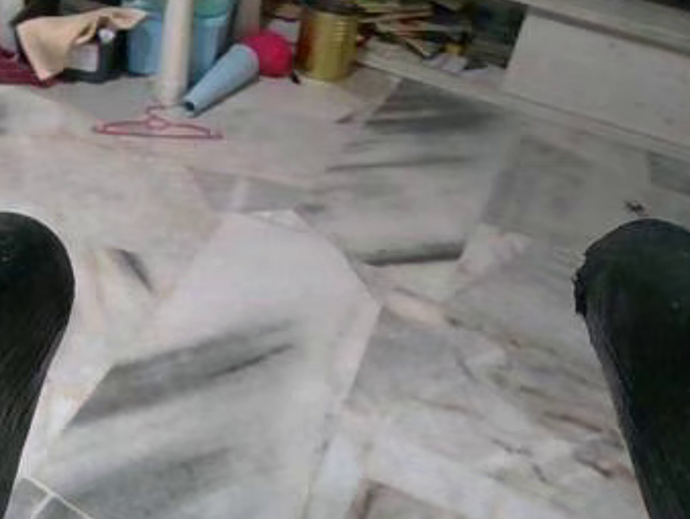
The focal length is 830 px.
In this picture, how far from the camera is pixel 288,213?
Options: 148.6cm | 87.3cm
148.6cm
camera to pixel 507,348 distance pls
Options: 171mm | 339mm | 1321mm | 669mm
1321mm
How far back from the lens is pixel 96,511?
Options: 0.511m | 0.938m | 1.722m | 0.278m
0.938m
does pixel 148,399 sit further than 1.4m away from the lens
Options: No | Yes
No
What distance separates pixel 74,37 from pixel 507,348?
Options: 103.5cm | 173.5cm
103.5cm
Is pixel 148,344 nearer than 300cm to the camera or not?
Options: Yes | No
Yes
